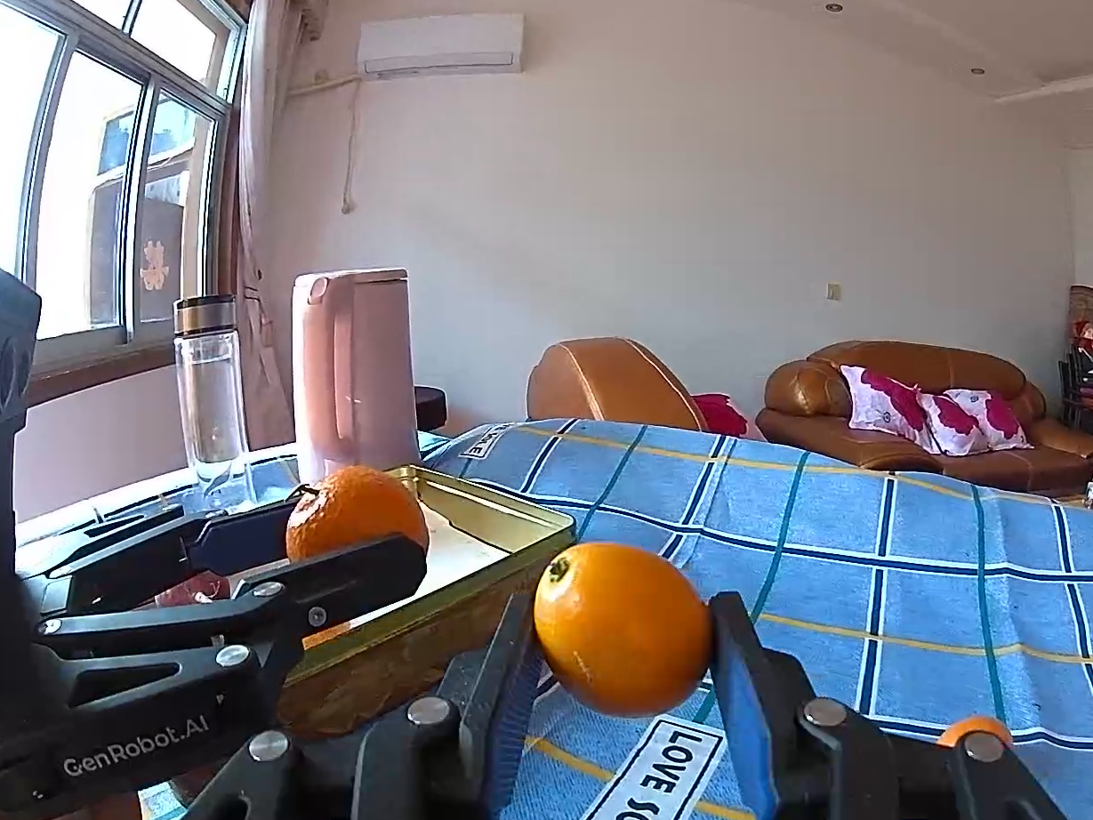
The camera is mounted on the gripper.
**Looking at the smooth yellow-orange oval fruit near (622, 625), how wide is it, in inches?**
1.3

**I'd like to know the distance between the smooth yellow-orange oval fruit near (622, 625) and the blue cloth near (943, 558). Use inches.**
13.4

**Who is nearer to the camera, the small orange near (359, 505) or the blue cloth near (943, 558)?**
small orange

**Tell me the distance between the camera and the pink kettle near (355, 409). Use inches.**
18.5

